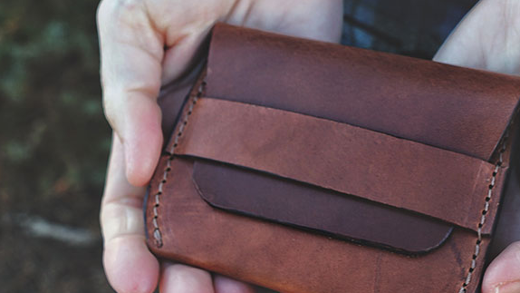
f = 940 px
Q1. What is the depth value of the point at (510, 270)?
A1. 26 cm

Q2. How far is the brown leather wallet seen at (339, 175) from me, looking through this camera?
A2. 30 cm

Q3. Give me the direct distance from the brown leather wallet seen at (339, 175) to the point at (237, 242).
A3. 4 cm

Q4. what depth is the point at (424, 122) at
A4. 29 cm

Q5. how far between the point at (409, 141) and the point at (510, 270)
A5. 5 cm

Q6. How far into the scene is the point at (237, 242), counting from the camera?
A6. 30 cm

